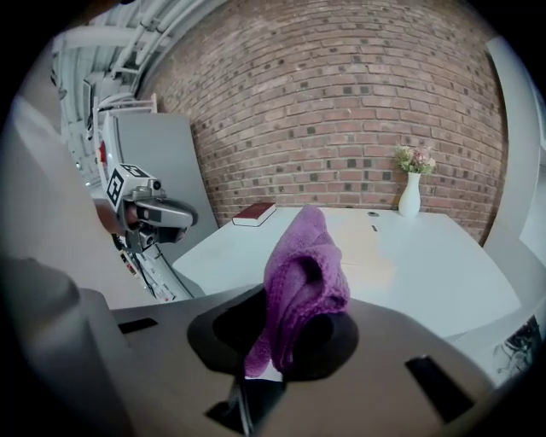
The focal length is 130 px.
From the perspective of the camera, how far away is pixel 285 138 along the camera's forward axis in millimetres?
626

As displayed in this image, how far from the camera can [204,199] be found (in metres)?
0.938

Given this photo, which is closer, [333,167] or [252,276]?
[252,276]

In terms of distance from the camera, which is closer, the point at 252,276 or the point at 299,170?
the point at 252,276

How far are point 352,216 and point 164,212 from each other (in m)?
0.670

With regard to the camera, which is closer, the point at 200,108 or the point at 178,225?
the point at 178,225

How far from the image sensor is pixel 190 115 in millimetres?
764

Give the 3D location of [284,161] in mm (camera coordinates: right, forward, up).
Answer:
(55, 687, 331)

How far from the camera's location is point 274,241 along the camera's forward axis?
1.616ft

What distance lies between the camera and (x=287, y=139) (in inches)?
24.58

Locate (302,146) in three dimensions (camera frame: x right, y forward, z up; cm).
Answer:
(14.5, 61.3, 38.9)

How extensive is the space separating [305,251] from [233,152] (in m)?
0.900

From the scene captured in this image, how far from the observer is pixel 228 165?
0.841m

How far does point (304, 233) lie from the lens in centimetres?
9.9

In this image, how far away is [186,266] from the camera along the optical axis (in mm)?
421

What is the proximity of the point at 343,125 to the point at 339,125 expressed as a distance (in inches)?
0.66

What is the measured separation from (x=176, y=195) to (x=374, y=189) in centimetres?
118.0

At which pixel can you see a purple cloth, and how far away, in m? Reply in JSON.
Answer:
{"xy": [300, 268], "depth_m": 0.078}
